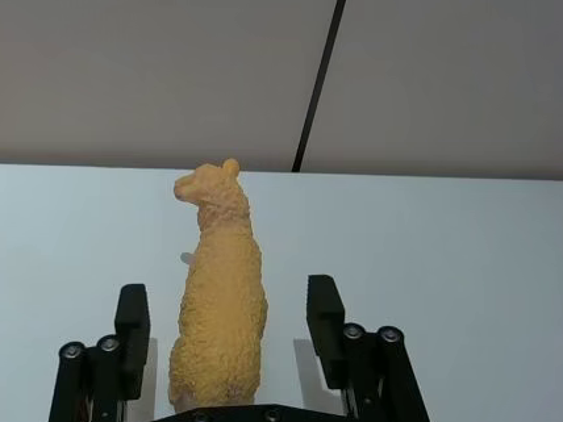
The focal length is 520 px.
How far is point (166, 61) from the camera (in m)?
0.262
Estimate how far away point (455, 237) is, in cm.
28.3
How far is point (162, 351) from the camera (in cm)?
21.2
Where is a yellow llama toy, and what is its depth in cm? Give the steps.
Pixel: (221, 281)
Edge pixels: (185, 284), (263, 286)
Size in pixels = √((263 − 185)² + (286 − 284)²) = 78 px
Physical size ≈ 2.6 cm
Distance from the camera = focal length × physical size ÷ size in pixels = 520 × 2.6 ÷ 78 = 17.3 cm
